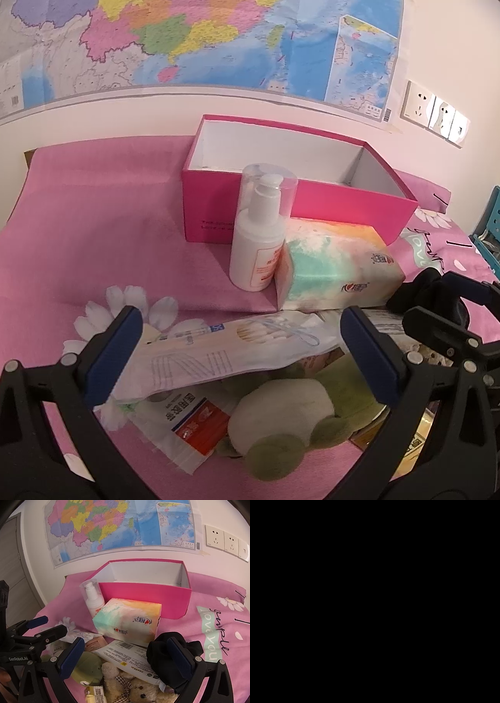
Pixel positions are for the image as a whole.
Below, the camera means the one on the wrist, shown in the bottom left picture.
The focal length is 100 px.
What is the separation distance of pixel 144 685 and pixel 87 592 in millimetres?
202

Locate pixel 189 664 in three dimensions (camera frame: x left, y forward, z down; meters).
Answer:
(-0.051, 0.054, 0.048)

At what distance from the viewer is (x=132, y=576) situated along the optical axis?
391 mm

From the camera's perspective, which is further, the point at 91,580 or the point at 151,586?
the point at 91,580

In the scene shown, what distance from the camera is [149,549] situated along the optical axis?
0.345 metres

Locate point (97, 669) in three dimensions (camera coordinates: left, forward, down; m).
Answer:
(0.038, 0.109, 0.092)

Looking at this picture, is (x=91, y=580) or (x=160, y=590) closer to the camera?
(x=160, y=590)

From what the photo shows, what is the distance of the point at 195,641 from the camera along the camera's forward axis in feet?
0.396

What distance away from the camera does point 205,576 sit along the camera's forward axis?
287 millimetres

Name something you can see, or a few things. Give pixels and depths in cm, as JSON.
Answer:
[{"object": "wipes pack", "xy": [128, 655], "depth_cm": 13.9}, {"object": "black cloth", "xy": [159, 650], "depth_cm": 10.2}]

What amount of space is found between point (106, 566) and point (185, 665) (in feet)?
1.248

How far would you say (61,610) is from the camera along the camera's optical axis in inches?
13.41

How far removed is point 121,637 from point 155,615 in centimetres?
7.8

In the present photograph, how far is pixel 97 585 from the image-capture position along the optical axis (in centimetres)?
21.7

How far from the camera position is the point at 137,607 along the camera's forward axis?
0.199 m

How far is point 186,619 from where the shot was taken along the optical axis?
0.212m

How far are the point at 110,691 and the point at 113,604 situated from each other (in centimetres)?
17.1

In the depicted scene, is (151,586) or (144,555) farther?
(144,555)
